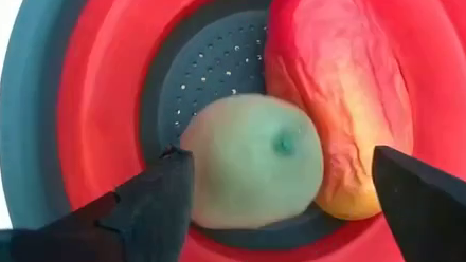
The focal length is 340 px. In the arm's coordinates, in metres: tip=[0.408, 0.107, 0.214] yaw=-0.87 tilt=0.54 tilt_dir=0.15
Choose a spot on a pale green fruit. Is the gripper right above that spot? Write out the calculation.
Pale green fruit: at (253, 158)
Spot straight below the gripper: (268, 155)
Gap right in the picture ≈ -0.006 m
Gap up in the picture ≈ 0.000 m
Picture right, in the arm's axes = (cos(yaw), sin(yaw)) = (cos(-0.87), sin(-0.87)) = (0.645, -0.764)
Picture up, in the arm's axes = (-sin(yaw), cos(yaw)) = (0.764, 0.645)
Move = gap right * picture right + gap up * picture up = -0.006 * (0.645, -0.764) + 0.000 * (0.764, 0.645) = (-0.004, 0.005) m
Goal = tip + move = (0.408, 0.107) + (-0.004, 0.005) = (0.404, 0.112) m
Length of the move = sqrt((-0.004)^2 + 0.005^2) = 0.006 m
Lined up (within 0.02 m)? 0.006 < 0.02, so yes
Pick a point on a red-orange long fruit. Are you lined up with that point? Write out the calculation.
Red-orange long fruit: at (343, 86)
Spot straight below the gripper: (268, 155)
Gap right in the picture ≈ 0.035 m
Gap up in the picture ≈ 0.027 m
Picture right, in the arm's axes = (cos(yaw), sin(yaw)) = (cos(-0.87), sin(-0.87)) = (0.645, -0.764)
Picture up, in the arm's axes = (-sin(yaw), cos(yaw)) = (0.764, 0.645)
Move = gap right * picture right + gap up * picture up = 0.035 * (0.645, -0.764) + 0.027 * (0.764, 0.645) = (0.043, -0.009) m
Goal = tip + move = (0.408, 0.107) + (0.043, -0.009) = (0.451, 0.098) m
Length of the move = sqrt(0.043^2 + (-0.009)^2) = 0.044 m
Lined up (within 0.02 m)? 0.044 >= 0.02, so no
